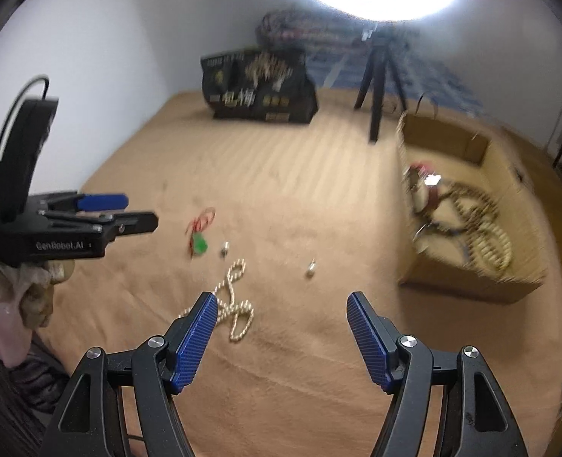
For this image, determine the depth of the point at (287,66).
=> 330 millimetres
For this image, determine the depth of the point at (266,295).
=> 213 millimetres
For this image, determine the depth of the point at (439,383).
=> 57 millimetres
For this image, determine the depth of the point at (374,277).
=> 209 millimetres
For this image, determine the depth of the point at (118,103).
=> 444 millimetres
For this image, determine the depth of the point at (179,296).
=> 223 millimetres
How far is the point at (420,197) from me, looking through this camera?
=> 217 millimetres
